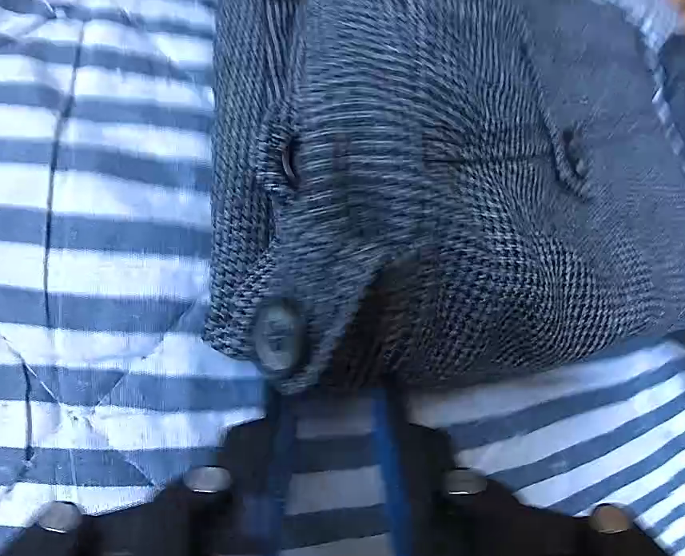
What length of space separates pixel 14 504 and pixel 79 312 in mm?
55

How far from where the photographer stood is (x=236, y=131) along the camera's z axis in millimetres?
148

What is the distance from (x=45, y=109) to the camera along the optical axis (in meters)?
0.128

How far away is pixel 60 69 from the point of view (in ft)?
0.440

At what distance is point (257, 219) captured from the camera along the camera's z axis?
0.468 ft

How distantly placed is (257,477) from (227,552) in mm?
17

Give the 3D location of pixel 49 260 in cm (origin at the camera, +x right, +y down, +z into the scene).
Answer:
(-7.9, -0.4, 11.8)

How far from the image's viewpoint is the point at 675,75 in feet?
1.390

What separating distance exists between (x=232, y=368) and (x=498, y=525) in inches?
3.38

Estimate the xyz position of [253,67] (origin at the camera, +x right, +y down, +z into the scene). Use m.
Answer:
(-0.031, -0.073, 0.160)

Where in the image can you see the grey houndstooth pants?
(453, 157)

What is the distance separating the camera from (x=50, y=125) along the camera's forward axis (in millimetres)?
128

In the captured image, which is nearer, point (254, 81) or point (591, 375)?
point (254, 81)

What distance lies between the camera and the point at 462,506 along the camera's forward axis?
0.250 ft

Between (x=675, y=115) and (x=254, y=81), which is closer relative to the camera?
(x=254, y=81)

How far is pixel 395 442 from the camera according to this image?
0.320 ft

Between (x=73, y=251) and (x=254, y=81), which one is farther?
(x=254, y=81)

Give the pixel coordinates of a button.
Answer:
(280, 335)

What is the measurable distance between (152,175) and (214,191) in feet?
0.066
